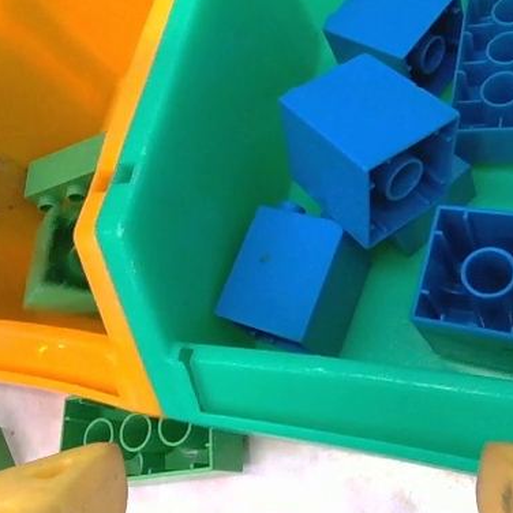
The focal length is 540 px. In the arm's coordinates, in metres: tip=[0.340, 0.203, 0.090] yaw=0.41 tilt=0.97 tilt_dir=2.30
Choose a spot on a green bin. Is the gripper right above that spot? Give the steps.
Green bin: pixel (394, 390)
Going straight down, the gripper lands at: (412, 492)
Error right in the picture ≈ 0.010 m, after correcting for the viewing angle (in raw pixels, the point is left of the landing spot)
Error up in the picture ≈ 0.020 m
Picture right, in the arm's axes = (cos(yaw), sin(yaw)) = (cos(0.41), sin(0.41)) = (0.917, 0.399)
Picture up, in the arm's axes = (-sin(yaw), cos(yaw)) = (-0.399, 0.917)
Move = error right × picture right + error up × picture up = 0.010 × (0.917, 0.399) + 0.020 × (-0.399, 0.917) = (0.001, 0.022) m
New position = tip + move = (0.340, 0.203) + (0.001, 0.022) = (0.341, 0.225) m
Distance to move = √(0.001² + 0.022²) = 0.022 m
Lined up (within 0.02 m)? 0.022 ≥ 0.02, so no
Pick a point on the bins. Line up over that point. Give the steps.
Bins: pixel (169, 392)
Going straight down, the gripper lands at: (412, 492)
Error right in the picture ≈ -0.056 m
Error up in the picture ≈ 0.026 m
Picture right, in the arm's axes = (cos(yaw), sin(yaw)) = (cos(0.41), sin(0.41)) = (0.917, 0.399)
Picture up, in the arm's axes = (-sin(yaw), cos(yaw)) = (-0.399, 0.917)
Move = error right × picture right + error up × picture up = -0.056 × (0.917, 0.399) + 0.026 × (-0.399, 0.917) = (-0.062, 0.001) m
New position = tip + move = (0.340, 0.203) + (-0.062, 0.001) = (0.278, 0.204) m
Distance to move = √((-0.062)² + 0.001²) = 0.062 m
Already lined up (within 0.02 m)? 0.062 ≥ 0.02, so no
